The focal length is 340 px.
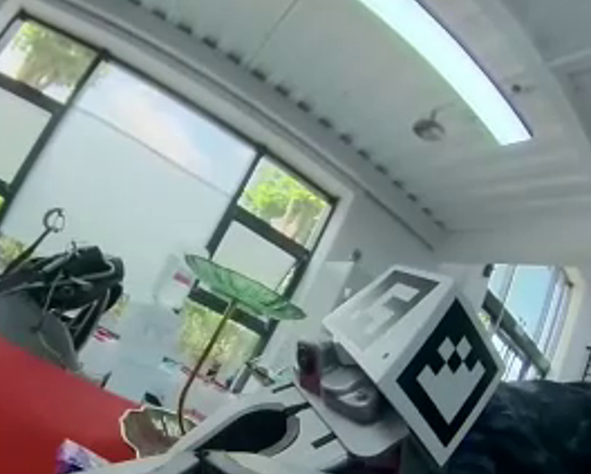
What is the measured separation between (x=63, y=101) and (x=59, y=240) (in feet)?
4.03

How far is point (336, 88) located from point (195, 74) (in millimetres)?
1147

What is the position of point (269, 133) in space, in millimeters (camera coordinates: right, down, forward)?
(-204, -922, 2996)

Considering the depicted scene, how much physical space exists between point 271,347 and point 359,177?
5.846ft

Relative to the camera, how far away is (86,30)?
2369 mm

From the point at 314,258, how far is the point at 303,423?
3157mm

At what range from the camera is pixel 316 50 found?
2.37 m

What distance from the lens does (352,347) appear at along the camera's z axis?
0.593 ft

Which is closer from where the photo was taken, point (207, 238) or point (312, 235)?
point (207, 238)

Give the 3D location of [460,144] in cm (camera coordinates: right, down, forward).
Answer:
(127.1, -71.6, 261.6)

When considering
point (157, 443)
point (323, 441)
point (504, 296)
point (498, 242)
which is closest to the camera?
point (323, 441)

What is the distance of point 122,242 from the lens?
2629 mm

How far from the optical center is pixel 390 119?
2.73m

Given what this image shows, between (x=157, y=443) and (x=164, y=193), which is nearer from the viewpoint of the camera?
(x=157, y=443)

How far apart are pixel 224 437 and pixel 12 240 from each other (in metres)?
2.98

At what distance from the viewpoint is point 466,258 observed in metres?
3.40

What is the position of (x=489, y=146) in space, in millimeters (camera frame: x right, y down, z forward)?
(1443, -679, 2489)

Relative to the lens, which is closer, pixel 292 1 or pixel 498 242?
pixel 292 1

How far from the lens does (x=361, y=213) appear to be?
3.40 meters

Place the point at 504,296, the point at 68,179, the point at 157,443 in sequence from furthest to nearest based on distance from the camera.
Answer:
the point at 504,296
the point at 68,179
the point at 157,443

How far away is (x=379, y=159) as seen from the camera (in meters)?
3.26

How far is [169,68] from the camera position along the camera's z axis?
259.5 cm

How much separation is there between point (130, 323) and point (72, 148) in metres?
1.63
